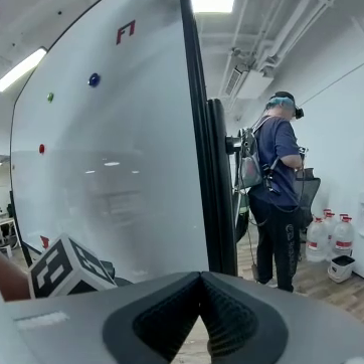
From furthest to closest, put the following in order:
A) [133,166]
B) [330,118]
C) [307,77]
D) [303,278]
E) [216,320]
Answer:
[307,77]
[330,118]
[303,278]
[133,166]
[216,320]

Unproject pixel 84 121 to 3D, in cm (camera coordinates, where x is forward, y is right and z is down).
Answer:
(31.2, -22.3, -13.9)

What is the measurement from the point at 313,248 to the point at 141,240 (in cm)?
191.5

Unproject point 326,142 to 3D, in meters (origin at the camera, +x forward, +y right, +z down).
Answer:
(1.469, 1.869, -0.576)

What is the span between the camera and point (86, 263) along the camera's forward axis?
144mm

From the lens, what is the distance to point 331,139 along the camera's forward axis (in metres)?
1.377

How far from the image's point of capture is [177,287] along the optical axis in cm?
7.4

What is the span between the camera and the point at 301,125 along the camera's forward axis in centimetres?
194.2

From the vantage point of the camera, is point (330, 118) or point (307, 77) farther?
point (307, 77)

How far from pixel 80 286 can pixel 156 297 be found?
10.3cm

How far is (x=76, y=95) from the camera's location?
0.330m

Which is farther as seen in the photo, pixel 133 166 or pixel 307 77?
pixel 307 77

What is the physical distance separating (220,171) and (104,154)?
225 millimetres

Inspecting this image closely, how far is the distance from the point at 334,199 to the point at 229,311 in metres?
2.261

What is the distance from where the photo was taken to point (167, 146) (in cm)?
22.6

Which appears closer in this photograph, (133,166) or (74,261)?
(74,261)

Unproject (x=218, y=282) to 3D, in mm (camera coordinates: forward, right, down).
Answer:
(78, 21, 60)

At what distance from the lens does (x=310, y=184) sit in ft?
4.701

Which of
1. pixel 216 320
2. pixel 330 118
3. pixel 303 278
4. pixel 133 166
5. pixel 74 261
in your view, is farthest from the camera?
pixel 330 118

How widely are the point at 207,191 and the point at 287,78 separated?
10.730 feet

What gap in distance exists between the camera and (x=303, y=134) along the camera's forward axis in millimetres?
1893

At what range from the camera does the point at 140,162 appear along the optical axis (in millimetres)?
248

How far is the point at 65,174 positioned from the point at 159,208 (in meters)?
0.296
